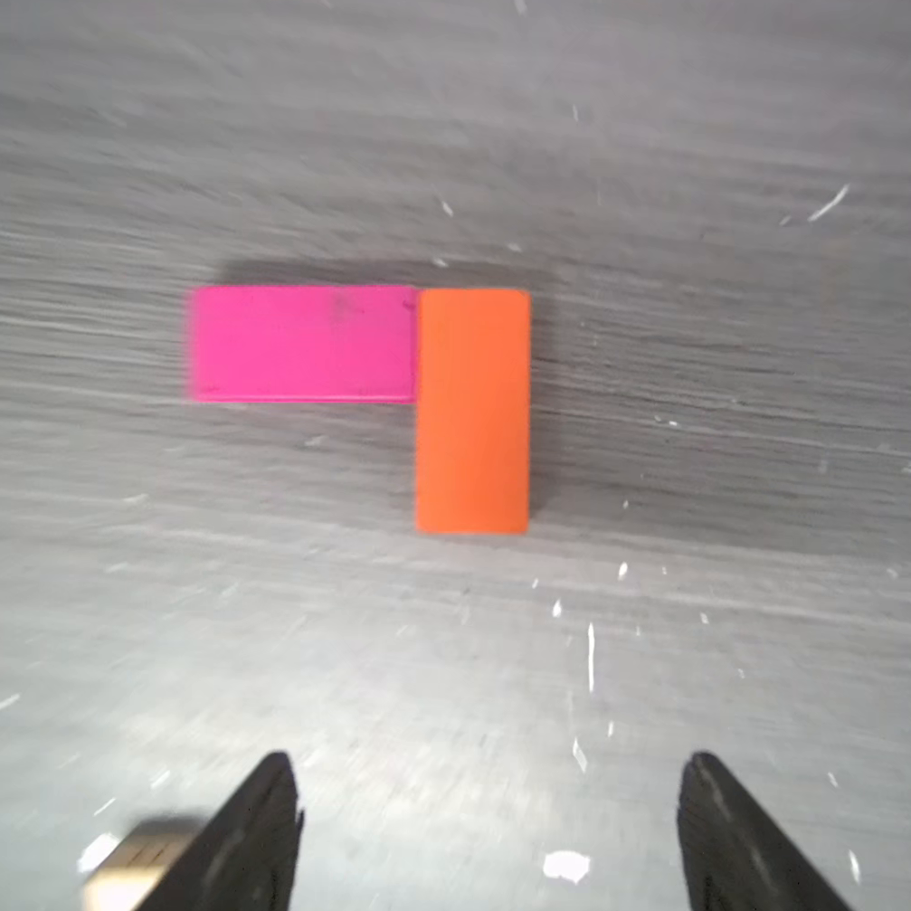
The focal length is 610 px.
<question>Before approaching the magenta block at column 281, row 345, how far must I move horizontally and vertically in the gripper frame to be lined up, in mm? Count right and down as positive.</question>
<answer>[-58, -37]</answer>
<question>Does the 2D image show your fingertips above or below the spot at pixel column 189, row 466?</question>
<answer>below</answer>
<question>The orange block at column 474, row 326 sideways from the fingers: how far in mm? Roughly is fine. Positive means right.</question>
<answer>-8</answer>
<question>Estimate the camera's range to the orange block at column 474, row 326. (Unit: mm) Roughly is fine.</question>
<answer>155</answer>
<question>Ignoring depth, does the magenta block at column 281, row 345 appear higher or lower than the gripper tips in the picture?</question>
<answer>higher</answer>
